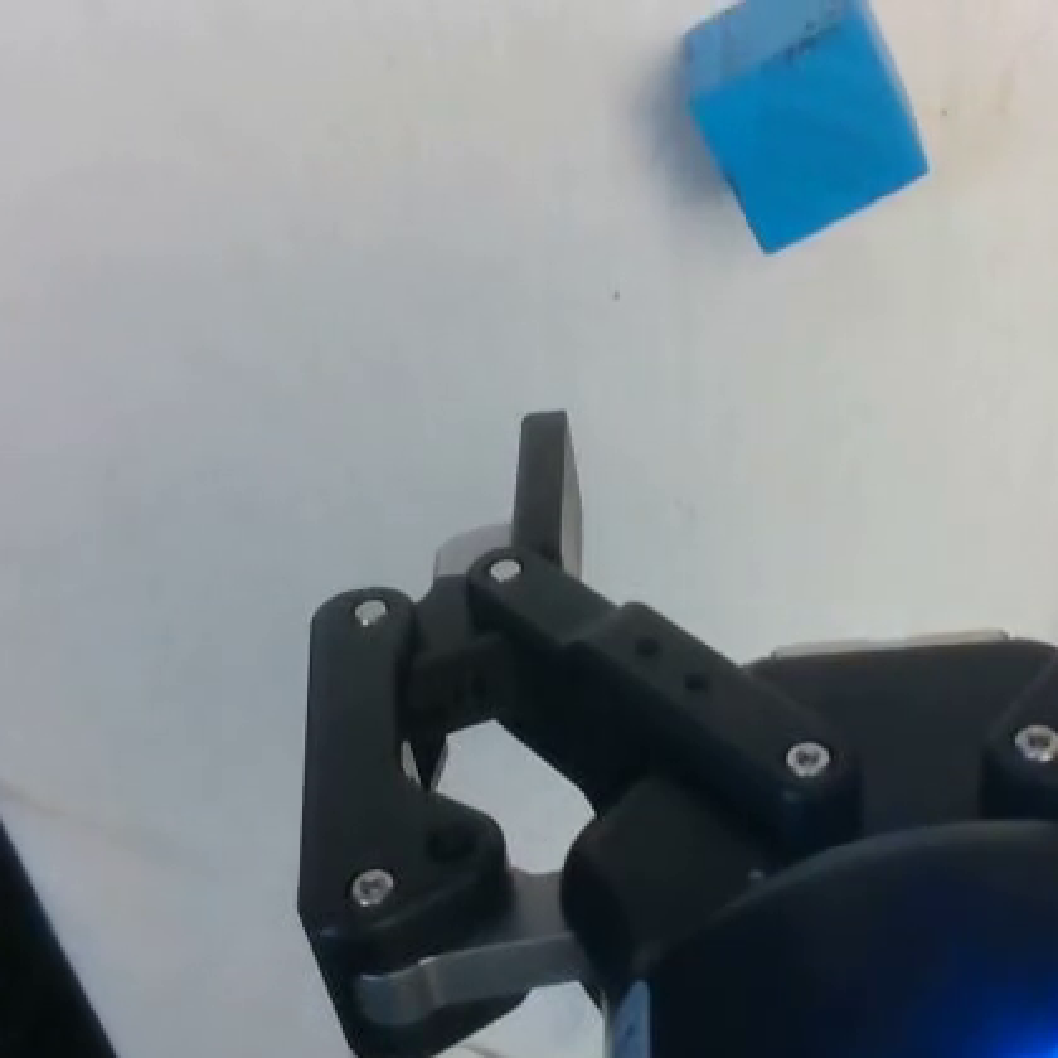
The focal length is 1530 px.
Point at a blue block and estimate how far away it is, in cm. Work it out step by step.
Position in the image: (802, 107)
Edges: (710, 150), (891, 60)
Apparent size = √((891 - 710)² + (150 - 60)²) = 202 px
True size ≈ 5.0 cm
Depth = focal length × true size / apparent size = 1530 × 5.0 / 202 = 37.9 cm
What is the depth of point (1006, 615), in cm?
56.8
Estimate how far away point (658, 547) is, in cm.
55.3
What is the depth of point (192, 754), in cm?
63.0
